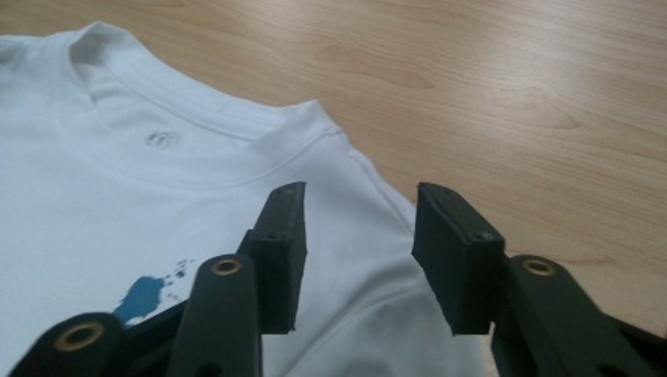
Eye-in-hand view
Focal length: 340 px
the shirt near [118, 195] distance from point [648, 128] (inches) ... 9.3
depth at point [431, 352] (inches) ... 3.5
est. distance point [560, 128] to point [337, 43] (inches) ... 4.7
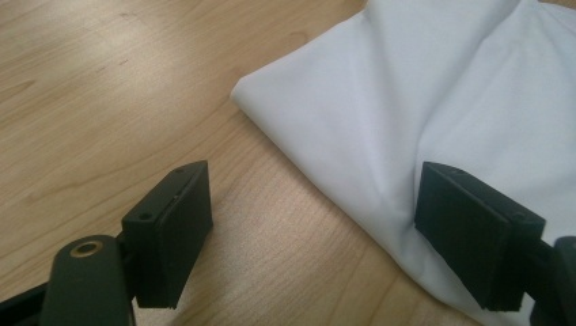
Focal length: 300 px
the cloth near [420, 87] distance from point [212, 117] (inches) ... 3.2
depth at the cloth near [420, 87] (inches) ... 4.1
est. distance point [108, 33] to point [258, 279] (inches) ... 5.7
